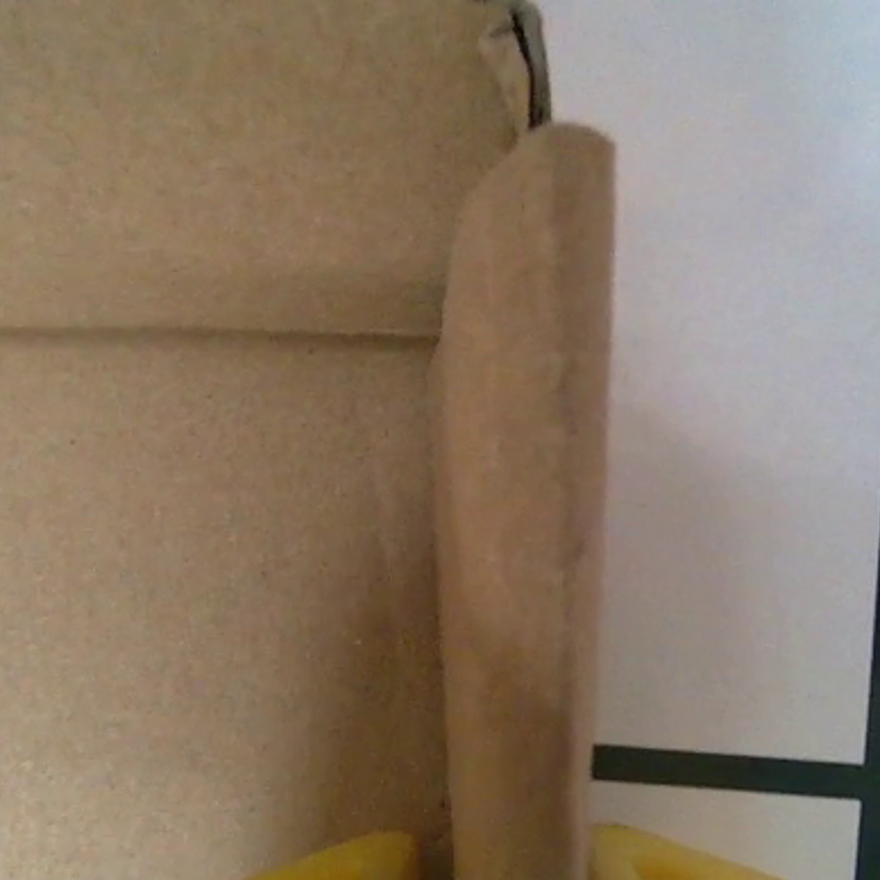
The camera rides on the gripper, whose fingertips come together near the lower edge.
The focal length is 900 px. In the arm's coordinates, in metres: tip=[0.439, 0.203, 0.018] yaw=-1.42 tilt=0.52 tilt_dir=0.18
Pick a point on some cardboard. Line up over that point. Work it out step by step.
Cardboard: pixel (103, 252)
Going straight down, the gripper lands at: (497, 875)
Offset right in the picture ≈ -0.041 m
Offset up in the picture ≈ 0.067 m
Picture right, in the arm's axes = (cos(yaw), sin(yaw)) = (cos(-1.42), sin(-1.42)) = (0.150, -0.989)
Picture up, in the arm's axes = (-sin(yaw), cos(yaw)) = (0.989, 0.150)
Move = offset right × picture right + offset up × picture up = -0.041 × (0.150, -0.989) + 0.067 × (0.989, 0.150) = (0.060, 0.051) m
Target = tip + move = (0.439, 0.203) + (0.060, 0.051) = (0.499, 0.254) m
Distance to move = √(0.060² + 0.051²) = 0.079 m
Lined up before moving (within 0.02 m)? 0.079 ≥ 0.02, so no
